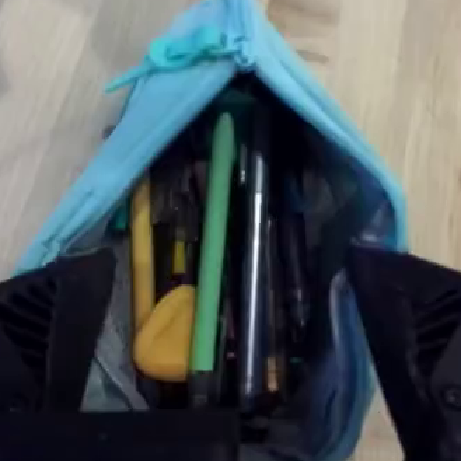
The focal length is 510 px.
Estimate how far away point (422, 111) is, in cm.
32.5
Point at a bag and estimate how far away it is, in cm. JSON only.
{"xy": [196, 60], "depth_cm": 21.1}
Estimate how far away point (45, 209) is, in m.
0.252
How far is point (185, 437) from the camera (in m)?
0.099
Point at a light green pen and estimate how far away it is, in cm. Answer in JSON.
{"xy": [220, 187], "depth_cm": 22.4}
